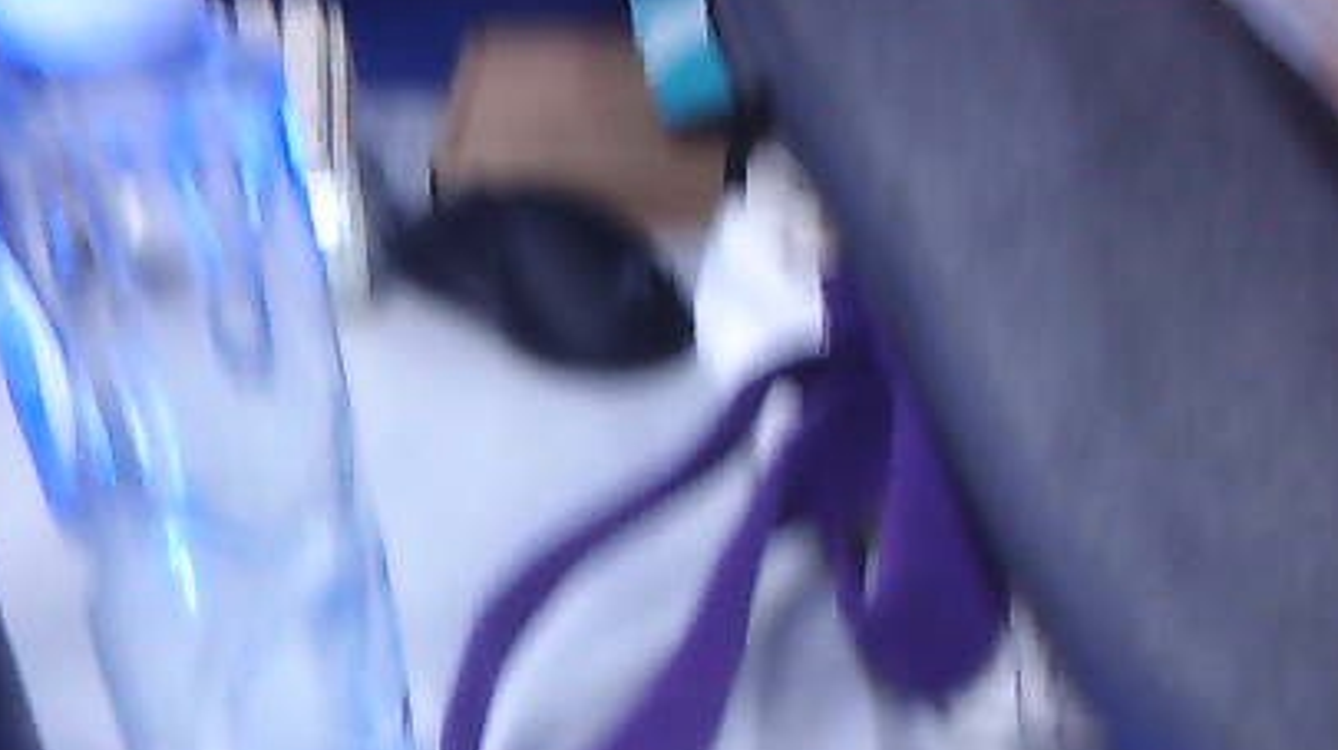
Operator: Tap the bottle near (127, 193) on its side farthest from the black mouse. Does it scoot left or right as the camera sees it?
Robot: right
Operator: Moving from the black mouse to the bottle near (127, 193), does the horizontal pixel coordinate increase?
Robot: no
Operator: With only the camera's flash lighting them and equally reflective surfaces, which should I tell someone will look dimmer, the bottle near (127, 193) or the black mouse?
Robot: the black mouse
